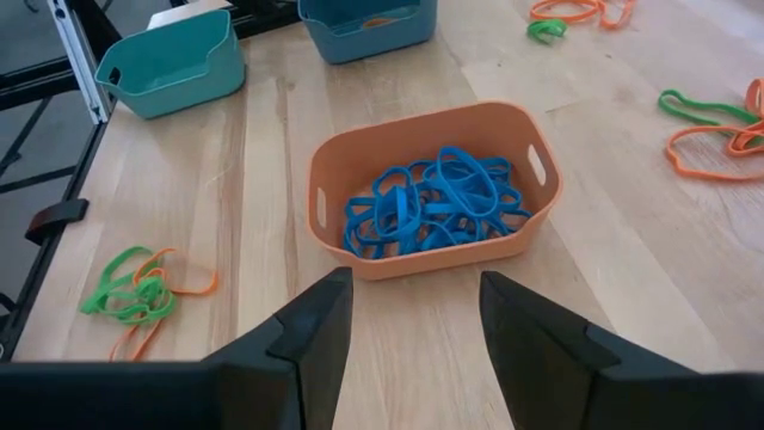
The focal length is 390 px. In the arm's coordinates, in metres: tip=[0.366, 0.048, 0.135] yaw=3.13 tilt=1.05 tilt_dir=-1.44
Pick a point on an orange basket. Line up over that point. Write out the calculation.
Orange basket: pixel (492, 129)
Where the gripper would land: (465, 402)
Gap right in the image ~ 0.046 m
Gap up in the image ~ 0.173 m
Image right, in the arm's axes = (cos(yaw), sin(yaw)) = (cos(3.13), sin(3.13)) = (-1.000, 0.012)
Image up, in the arm's axes = (-sin(yaw), cos(yaw)) = (-0.012, -1.000)
Move = gap right * image right + gap up * image up = 0.046 * (-1.000, 0.012) + 0.173 * (-0.012, -1.000) = (-0.048, -0.172) m
New position = tip + move = (0.366, 0.048) + (-0.048, -0.172) = (0.318, -0.124) m
Length of the move = sqrt((-0.048)**2 + (-0.172)**2) = 0.179 m
Lined up already (within 0.02 m)? 0.179 >= 0.02, so no
